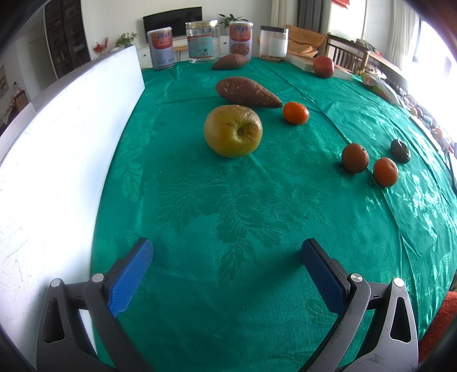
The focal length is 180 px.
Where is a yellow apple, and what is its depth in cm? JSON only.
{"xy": [232, 128], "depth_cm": 13.1}
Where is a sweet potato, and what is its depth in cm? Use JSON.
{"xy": [240, 91], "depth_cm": 20.1}
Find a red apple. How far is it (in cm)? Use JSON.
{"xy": [322, 65], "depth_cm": 31.7}
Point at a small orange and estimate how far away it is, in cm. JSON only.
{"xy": [296, 112], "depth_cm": 18.3}
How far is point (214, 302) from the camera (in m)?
0.09
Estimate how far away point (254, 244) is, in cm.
11.5
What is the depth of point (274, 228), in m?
0.12
